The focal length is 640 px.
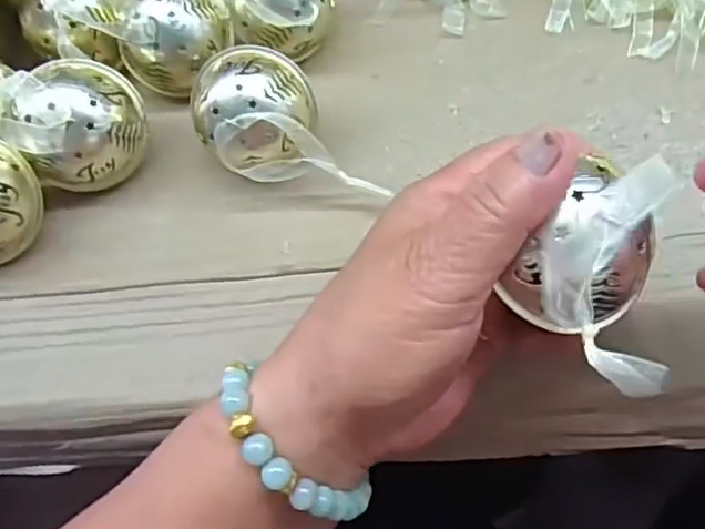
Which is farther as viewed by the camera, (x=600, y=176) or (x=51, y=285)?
(x=51, y=285)

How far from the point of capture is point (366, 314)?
0.622ft

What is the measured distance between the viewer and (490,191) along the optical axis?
0.581 ft

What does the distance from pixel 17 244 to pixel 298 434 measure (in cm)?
19.0

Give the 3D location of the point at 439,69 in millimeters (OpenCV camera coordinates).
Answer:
(49, -109, 348)

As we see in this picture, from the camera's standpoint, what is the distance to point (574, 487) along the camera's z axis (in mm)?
805

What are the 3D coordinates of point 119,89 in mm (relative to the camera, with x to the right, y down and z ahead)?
(-113, -86, 321)

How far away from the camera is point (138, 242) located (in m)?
0.330

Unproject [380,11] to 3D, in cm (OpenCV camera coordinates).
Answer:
(1.7, -15.2, 37.6)

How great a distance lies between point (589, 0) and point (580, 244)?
0.734ft

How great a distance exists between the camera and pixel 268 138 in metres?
0.305

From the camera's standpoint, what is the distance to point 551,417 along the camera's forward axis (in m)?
0.272

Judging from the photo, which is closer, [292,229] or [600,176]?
[600,176]

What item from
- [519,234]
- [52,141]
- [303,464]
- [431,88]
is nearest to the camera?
[519,234]

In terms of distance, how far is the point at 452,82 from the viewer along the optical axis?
343 millimetres

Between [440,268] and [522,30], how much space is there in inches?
8.84

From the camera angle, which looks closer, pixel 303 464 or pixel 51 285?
pixel 303 464

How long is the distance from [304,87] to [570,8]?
160 millimetres

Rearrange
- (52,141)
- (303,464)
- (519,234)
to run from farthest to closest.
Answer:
1. (52,141)
2. (303,464)
3. (519,234)

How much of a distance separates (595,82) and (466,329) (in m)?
0.209

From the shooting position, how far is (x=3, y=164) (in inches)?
12.13

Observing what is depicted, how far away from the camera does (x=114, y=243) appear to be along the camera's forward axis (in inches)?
13.11

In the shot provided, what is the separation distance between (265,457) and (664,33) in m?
0.300
